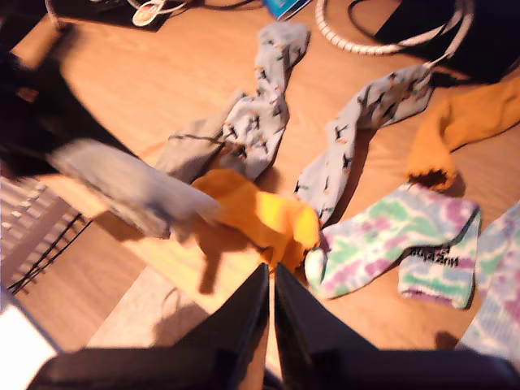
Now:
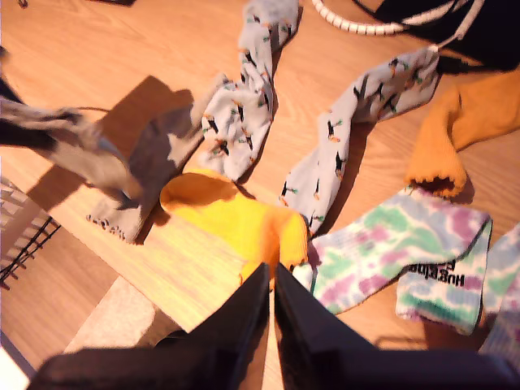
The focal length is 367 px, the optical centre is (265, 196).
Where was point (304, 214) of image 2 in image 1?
[315, 207]
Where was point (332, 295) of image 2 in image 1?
[342, 277]
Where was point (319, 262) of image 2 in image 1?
[329, 249]
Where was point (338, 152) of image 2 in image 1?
[345, 152]
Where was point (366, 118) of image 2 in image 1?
[368, 125]
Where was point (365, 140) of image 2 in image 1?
[368, 144]
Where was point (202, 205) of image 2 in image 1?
[223, 201]
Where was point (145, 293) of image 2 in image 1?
[171, 280]
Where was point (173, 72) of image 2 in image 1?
[195, 88]
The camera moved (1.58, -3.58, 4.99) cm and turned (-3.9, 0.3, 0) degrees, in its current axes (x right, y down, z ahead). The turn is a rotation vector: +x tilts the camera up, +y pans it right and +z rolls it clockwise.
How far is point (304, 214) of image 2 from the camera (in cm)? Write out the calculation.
Match in image 1: (315, 207)
Lens distortion: small
Corrected for the turn = (315, 207) rotated by (3.9, -0.3, 0) degrees = (313, 182)
Shift in y = 182 - 214 = -32 px
Pixels from centre = 182 - 196 = -14 px
Depth = (focal length × move down - pixels from centre × move ahead) / shift = (367 × (-3.58) - (-14) × 4.99) / (-32) = (-1313.86 - (-69.86)) / (-32) = -1244 / (-32) = 38.9 cm
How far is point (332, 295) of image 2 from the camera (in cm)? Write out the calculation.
Match in image 1: (342, 277)
Lens distortion: small
Corrected for the turn = (342, 277) rotated by (3.9, -0.3, 0) degrees = (339, 251)
Shift in y = 251 - 295 = -44 px
Pixels from centre = 251 - 196 = 55 px
Depth = (focal length × move down - pixels from centre × move ahead) / shift = (367 × (-3.58) - 55 × 4.99) / (-44) = (-1313.86 - 274.45) / (-44) = -1588.31 / (-44) = 36.1 cm
